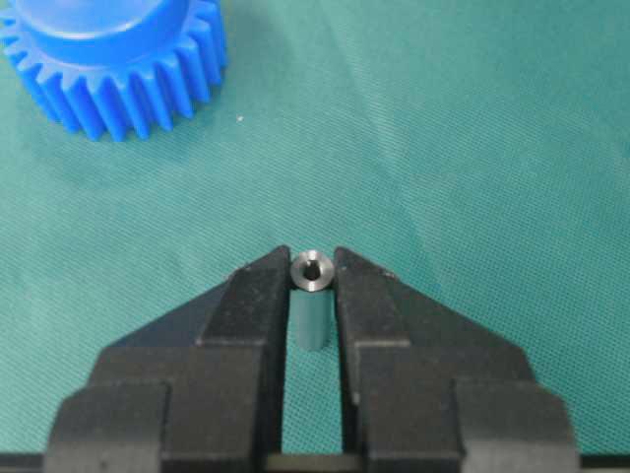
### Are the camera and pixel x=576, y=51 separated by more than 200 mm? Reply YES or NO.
YES.

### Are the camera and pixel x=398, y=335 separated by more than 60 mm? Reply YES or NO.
YES.

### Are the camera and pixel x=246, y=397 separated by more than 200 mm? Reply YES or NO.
NO.

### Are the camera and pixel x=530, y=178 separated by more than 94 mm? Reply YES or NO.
YES.

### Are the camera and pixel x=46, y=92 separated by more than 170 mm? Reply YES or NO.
YES.

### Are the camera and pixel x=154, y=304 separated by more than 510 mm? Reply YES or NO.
NO.

